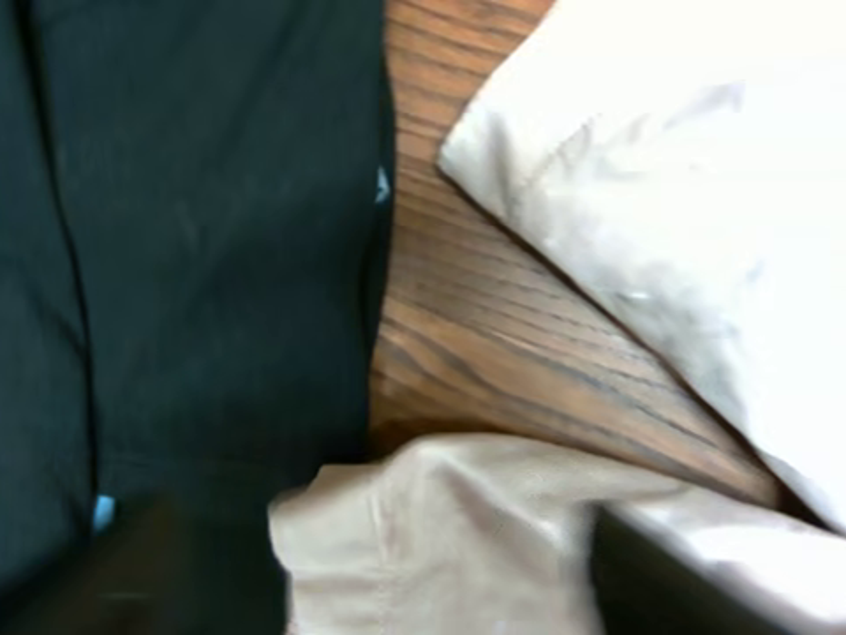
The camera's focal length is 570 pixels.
I need the approach-axis distance from the fingertips to the cloth @ (103, 226). [centimetres] Round it. Write numbers in words.

Eight centimetres.

Give the lateral move that would center the gripper on the cloth @ (103, 226). [centimetres] Round it. Write numbers in words.

Left: eight centimetres.

To aim straight at the cloth @ (103, 226), how far up or down in the gripper's frame should the gripper travel, in centimetres? Round it. Write numbers in words.

Up: three centimetres.

